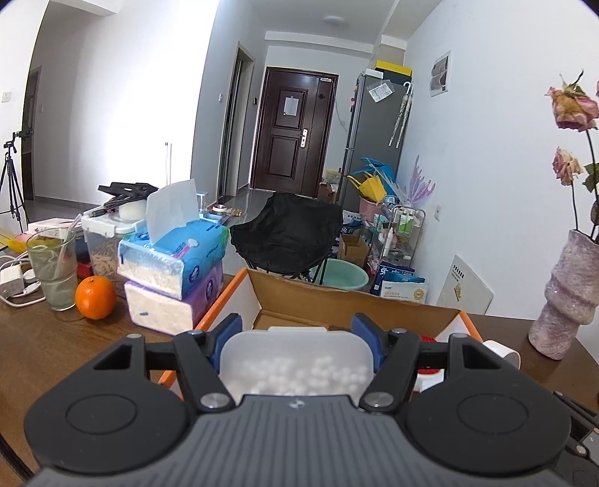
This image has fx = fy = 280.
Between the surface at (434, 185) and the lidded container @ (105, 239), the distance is 1.9 metres.
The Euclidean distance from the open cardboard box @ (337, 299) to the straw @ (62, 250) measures 0.4 metres.
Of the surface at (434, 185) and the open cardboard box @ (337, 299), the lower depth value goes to the open cardboard box @ (337, 299).
